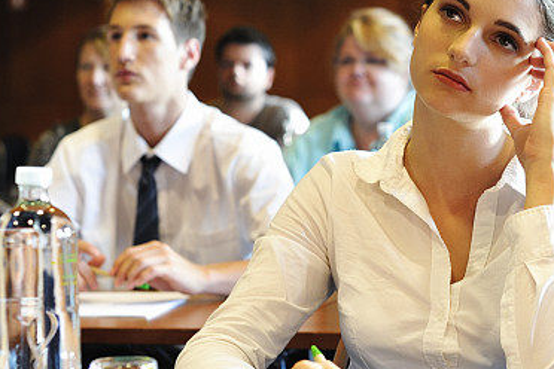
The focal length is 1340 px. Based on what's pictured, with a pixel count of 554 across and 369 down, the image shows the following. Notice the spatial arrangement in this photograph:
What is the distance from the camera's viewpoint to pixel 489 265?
2.08 meters

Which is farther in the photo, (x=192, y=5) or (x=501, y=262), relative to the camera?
(x=192, y=5)

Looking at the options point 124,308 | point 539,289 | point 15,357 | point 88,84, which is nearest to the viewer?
point 15,357

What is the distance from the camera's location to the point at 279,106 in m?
7.09

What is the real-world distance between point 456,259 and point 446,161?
0.53 ft

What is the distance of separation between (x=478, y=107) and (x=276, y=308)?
0.44 meters

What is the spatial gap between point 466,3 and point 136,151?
2.06 metres

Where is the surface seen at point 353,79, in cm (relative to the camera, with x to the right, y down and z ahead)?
(30, -41, 519)

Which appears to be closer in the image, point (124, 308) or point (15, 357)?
point (15, 357)

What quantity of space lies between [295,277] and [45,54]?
729cm

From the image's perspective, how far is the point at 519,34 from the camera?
2.05 meters

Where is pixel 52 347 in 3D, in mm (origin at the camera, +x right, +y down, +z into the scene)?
(-233, 169, 1418)

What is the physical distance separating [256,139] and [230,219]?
9.7 inches

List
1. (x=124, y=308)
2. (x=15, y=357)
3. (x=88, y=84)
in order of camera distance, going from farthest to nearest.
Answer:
(x=88, y=84), (x=124, y=308), (x=15, y=357)

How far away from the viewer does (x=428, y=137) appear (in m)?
2.16

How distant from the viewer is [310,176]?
2.22 meters

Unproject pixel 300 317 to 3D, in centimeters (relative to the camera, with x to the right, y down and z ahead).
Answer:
(4, 21, 209)

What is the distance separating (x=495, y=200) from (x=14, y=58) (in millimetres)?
7471

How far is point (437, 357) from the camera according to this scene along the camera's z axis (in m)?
2.06

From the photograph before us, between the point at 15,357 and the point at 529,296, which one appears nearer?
the point at 15,357

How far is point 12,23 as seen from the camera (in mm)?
9189

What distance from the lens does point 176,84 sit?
4.04 metres

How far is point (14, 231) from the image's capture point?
1412 millimetres
